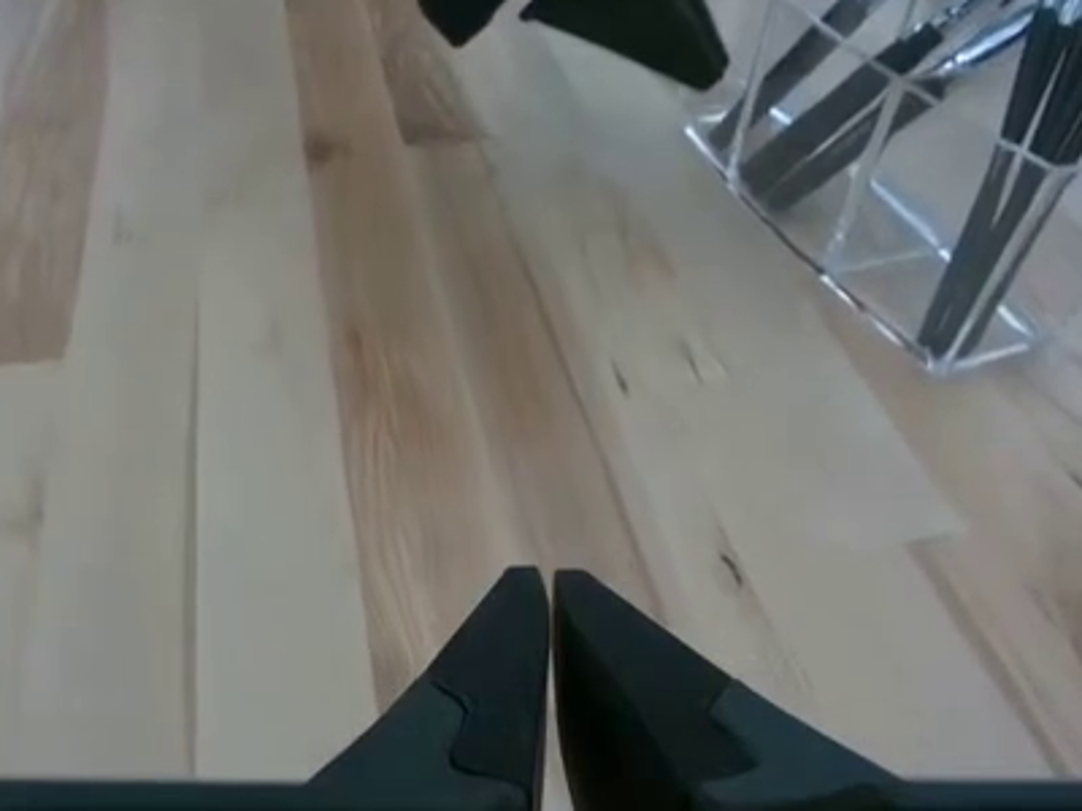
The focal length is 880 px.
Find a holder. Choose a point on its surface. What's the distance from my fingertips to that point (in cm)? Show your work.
Where the fingertips would meet: pixel (545, 602), depth: about 10.9 cm
Holder: pixel (961, 236), depth: about 29.1 cm
Forward = object depth - fingertip depth = 29.1 - 10.9 = 18.2 cm
Right of the fingertips: about 15.7 cm
Down from the fingertips: about -9.1 cm
Distance = sqrt(forward^2 + right^2 + down^2) = sqrt(18.2^2 + 15.7^2 + (-9.1)^2) = 25.7 cm
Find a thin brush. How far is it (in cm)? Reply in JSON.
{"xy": [902, 55], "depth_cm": 32.5}
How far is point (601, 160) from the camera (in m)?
0.377
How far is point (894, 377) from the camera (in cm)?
29.4
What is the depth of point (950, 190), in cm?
30.6
